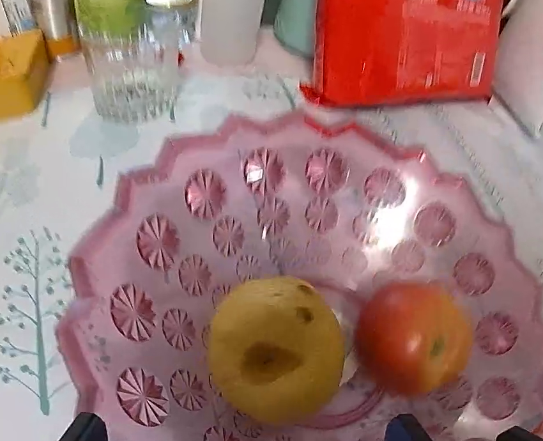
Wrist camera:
### Looking at this photo, what's the depth of the apple seen at 413,336? In inches, please. If something is missing from the image, reply "unknown".
7.3 inches.

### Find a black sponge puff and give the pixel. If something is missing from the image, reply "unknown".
unknown

### Judging by depth only, is point 260,390 nearer to the viewer than point 446,19?
Yes.

### what is distance of point 85,167 to the camera
In inches, please.
11.4 inches.

